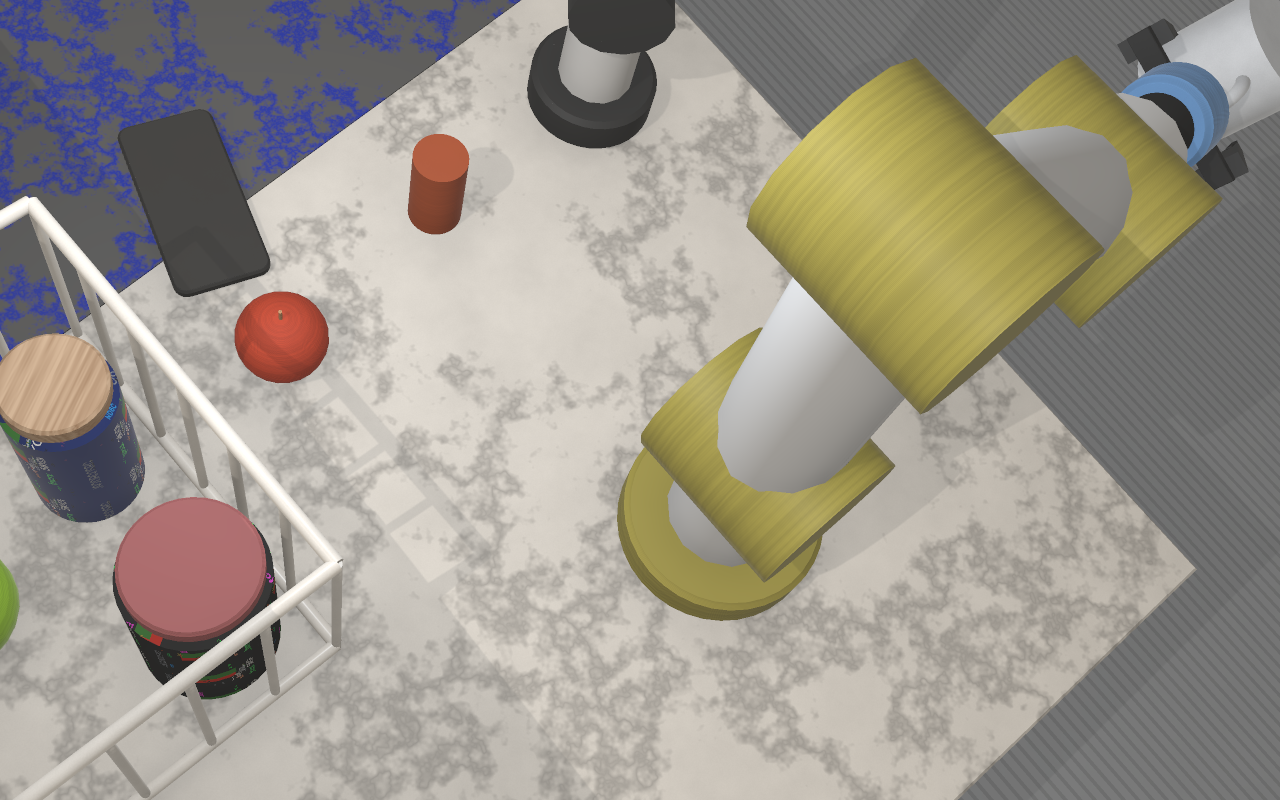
In this image, the depth of the point at 63,195 is roughly 105.0 cm.
In this image, the depth of the phone seen at 193,202 is roughly 105.8 cm.
Out of the point at 335,123 and the jar seen at 70,427, closest to the camera is the jar seen at 70,427.
